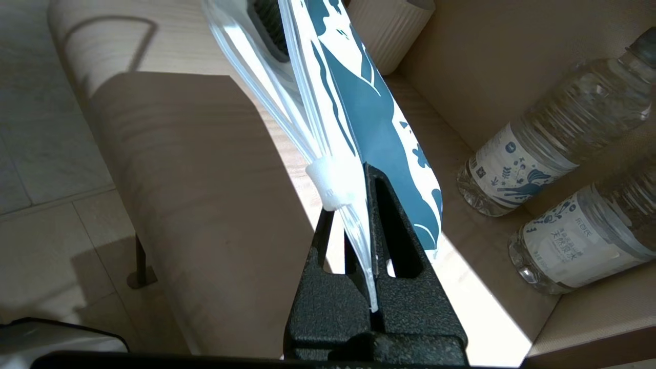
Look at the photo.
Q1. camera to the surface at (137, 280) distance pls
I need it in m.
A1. Approximately 0.910 metres

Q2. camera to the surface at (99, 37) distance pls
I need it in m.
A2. Approximately 0.278 metres

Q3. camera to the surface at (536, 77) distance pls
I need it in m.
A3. Approximately 0.344 metres

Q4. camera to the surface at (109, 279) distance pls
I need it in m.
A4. Approximately 0.883 metres

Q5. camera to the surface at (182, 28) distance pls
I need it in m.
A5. Approximately 0.335 metres

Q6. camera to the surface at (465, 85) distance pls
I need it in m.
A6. Approximately 0.403 metres

